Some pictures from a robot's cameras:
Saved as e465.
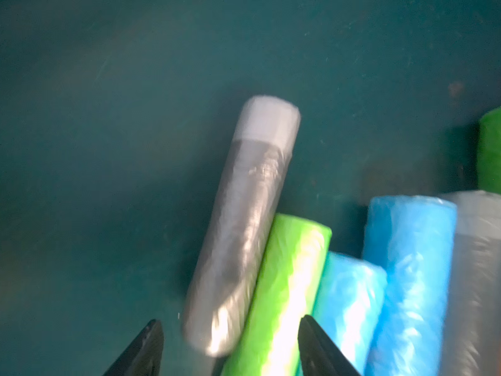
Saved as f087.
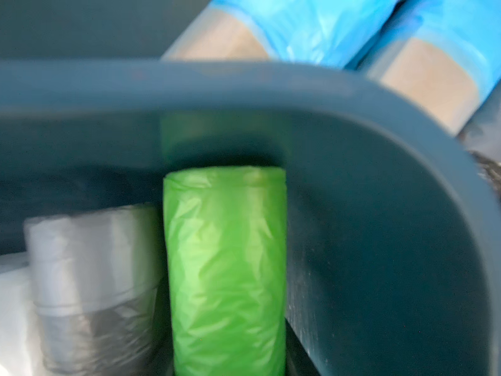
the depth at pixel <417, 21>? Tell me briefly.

It's roughly 0.081 metres from the lens.

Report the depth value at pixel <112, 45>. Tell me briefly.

The depth is 0.097 metres.

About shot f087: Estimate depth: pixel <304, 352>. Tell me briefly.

Its depth is about 0.070 metres.

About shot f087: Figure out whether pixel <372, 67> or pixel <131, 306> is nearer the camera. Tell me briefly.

Pixel <131, 306>, I think.

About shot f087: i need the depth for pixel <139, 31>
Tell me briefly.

Pixel <139, 31> sits about 0.099 metres away.

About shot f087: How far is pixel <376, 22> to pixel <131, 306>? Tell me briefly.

It's about 0.120 metres.

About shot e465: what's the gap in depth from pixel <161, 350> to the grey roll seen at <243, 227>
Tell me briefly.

By about 0.046 metres.

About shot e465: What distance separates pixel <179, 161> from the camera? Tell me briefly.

I'd estimate 0.168 metres.

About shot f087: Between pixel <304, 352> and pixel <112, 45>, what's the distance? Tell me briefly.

Looks like 0.145 metres.

